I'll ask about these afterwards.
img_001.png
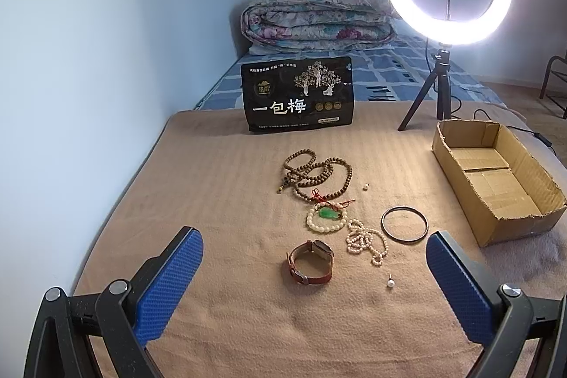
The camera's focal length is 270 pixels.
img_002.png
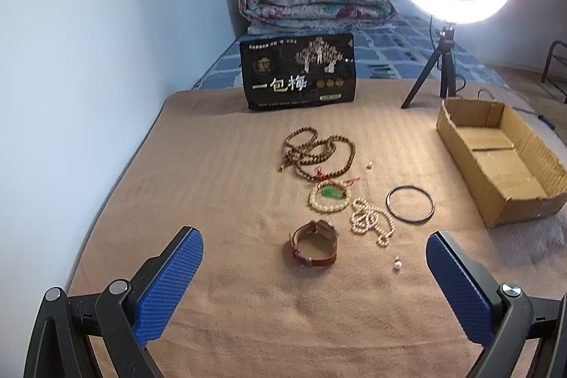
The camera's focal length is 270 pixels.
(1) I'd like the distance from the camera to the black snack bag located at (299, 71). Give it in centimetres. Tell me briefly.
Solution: About 53 centimetres from the camera.
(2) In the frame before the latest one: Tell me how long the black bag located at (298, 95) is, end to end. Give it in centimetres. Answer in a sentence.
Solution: I'd put the black bag located at (298, 95) at 24 centimetres.
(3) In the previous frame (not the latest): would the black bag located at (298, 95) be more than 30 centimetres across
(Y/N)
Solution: N.
